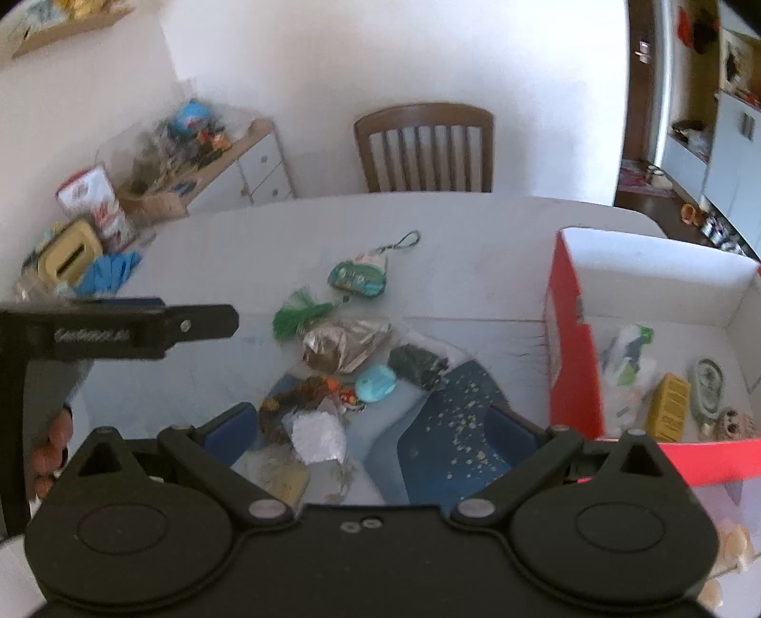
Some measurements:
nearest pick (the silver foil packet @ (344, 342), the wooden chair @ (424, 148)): The silver foil packet
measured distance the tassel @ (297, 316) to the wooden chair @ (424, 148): 94.7 cm
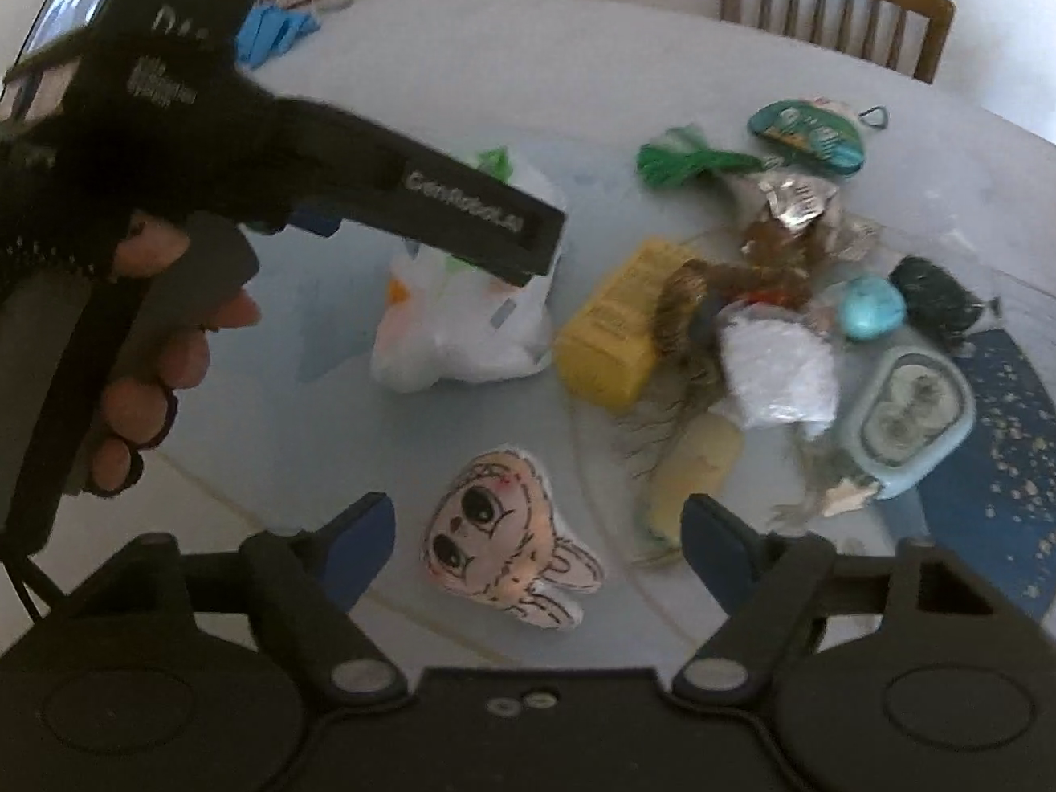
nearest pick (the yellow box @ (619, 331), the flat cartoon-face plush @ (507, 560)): The flat cartoon-face plush
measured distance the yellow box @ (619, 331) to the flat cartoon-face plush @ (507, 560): 9.5 cm
